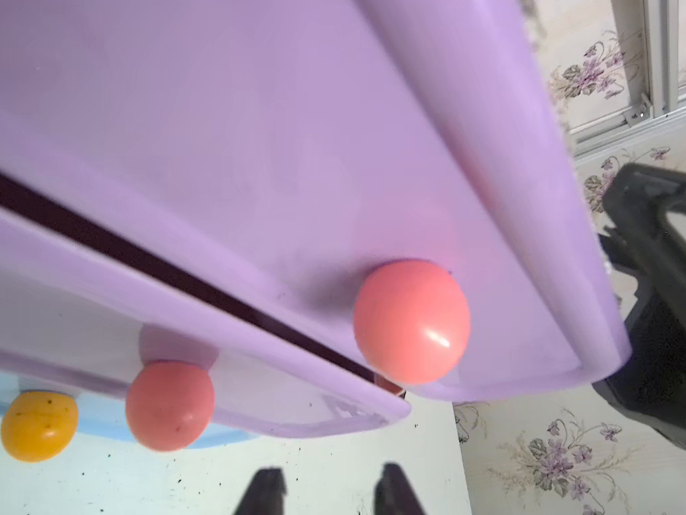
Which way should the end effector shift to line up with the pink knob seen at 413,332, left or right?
right
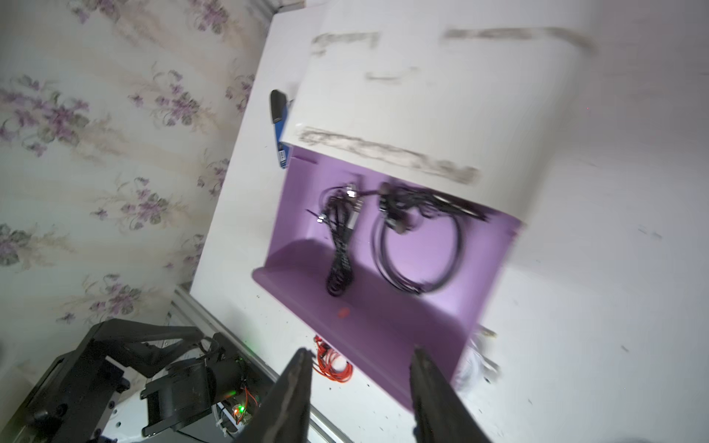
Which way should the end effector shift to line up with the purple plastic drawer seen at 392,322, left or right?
right
